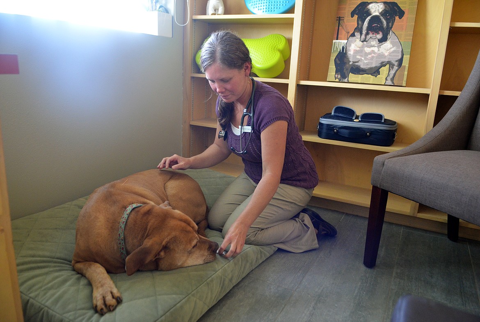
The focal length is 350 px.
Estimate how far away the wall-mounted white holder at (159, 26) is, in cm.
252.0
